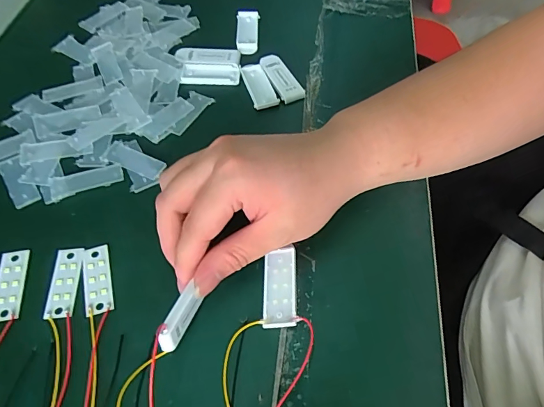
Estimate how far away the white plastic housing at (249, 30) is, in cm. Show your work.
Edges: (248, 10), (247, 55)
Actual size ~ 4.4 cm
Size in the image = sqrt((248 - 247)**2 + (55 - 10)**2) = 45 px
Focal length ~ 390 px
Depth = focal length * actual size / size in the image = 390 * 4.4 / 45 = 38.1 cm
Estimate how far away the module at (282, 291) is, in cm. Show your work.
Edges: (280, 248), (280, 328)
Actual size ~ 5.0 cm
Size in the image = 328 - 248 = 80 px
Depth = focal length * actual size / size in the image = 390 * 5.0 / 80 = 24.4 cm
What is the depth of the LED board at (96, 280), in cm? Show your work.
Edges: (94, 247), (100, 314)
Actual size ~ 4.3 cm
Size in the image = sqrt((100 - 94)**2 + (314 - 247)**2) = 67 px
Depth = focal length * actual size / size in the image = 390 * 4.3 / 67 = 25.0 cm
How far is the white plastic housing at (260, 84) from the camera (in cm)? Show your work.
Edges: (250, 64), (268, 108)
Actual size ~ 4.2 cm
Size in the image = sqrt((268 - 250)**2 + (108 - 64)**2) = 48 px
Depth = focal length * actual size / size in the image = 390 * 4.2 / 48 = 34.1 cm
